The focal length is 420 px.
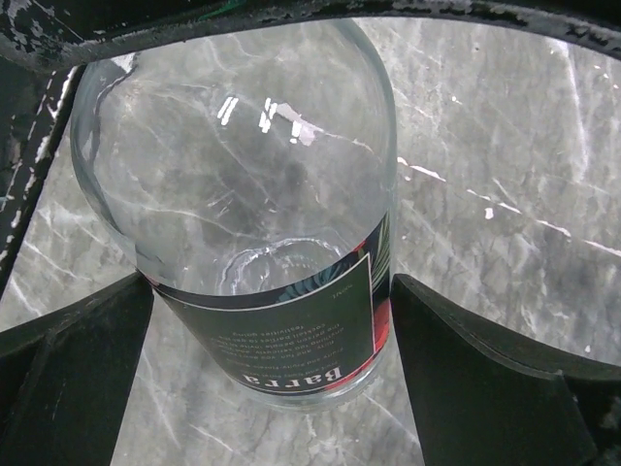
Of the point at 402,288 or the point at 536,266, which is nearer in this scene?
the point at 402,288

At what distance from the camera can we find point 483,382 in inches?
3.16

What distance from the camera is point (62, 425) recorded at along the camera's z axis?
8.9 centimetres

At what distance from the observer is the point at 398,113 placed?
261mm

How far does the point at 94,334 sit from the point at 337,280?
0.06 meters

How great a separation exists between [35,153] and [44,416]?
0.18 meters

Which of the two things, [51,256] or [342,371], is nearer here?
[342,371]

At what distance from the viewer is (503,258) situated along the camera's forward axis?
28.2cm

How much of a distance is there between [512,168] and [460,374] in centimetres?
22.5

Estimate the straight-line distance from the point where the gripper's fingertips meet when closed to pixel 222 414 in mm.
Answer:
136

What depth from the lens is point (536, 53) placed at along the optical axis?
28.0cm

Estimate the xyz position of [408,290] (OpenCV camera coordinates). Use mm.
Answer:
(29, 17, 129)

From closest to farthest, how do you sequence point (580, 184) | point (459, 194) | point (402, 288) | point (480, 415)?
point (480, 415) → point (402, 288) → point (459, 194) → point (580, 184)

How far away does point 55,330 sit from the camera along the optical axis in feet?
0.29

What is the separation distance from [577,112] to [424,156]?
0.12 meters

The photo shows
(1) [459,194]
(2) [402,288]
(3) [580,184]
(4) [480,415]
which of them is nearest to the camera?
(4) [480,415]

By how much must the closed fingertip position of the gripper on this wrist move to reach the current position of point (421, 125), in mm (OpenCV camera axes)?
(83, -84, 116)

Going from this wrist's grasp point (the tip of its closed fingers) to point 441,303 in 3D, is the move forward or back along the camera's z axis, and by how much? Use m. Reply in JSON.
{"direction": "back", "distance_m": 0.034}

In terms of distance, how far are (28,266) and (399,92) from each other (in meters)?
0.23

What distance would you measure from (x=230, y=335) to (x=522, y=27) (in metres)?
0.10

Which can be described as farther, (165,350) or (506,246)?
(506,246)

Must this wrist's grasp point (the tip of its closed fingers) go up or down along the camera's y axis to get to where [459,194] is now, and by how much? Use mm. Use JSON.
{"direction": "up", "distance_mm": 42}

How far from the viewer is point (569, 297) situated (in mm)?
295

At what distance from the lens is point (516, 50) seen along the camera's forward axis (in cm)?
27.7

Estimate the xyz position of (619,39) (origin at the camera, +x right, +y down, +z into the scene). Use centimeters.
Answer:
(4.7, -2.9, 6.6)

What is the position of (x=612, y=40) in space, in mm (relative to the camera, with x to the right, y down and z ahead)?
(46, -29, 66)

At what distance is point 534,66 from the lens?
28.1cm
